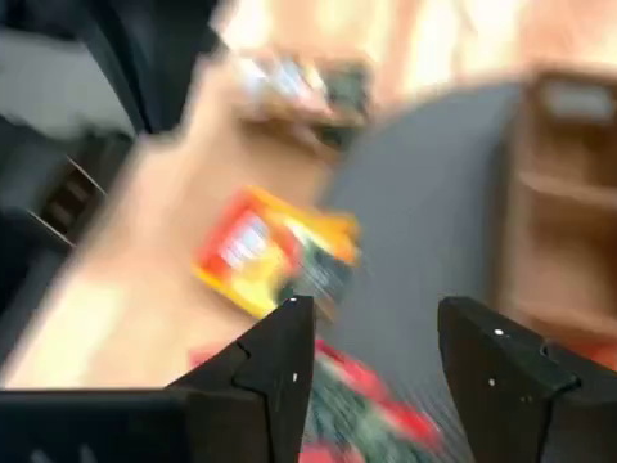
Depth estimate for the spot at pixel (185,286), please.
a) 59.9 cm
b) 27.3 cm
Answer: b)
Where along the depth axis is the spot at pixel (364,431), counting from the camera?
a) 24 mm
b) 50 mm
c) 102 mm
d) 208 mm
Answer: d)
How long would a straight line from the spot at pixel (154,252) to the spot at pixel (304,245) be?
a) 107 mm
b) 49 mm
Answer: a)
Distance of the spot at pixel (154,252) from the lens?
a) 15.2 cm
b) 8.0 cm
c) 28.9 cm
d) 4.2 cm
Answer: c)
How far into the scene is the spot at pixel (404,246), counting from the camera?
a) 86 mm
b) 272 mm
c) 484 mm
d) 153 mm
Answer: b)
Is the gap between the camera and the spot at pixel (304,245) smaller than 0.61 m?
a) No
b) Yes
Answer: b)
